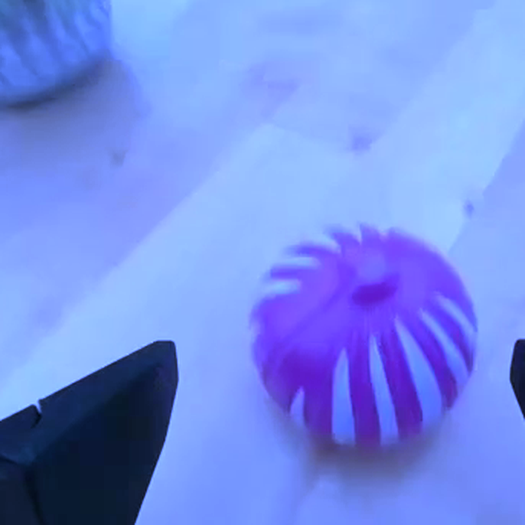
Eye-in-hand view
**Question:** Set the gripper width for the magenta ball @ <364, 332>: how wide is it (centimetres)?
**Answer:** 5.1 centimeters

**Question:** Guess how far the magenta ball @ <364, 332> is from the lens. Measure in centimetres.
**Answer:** It's roughly 10.4 centimeters from the lens.

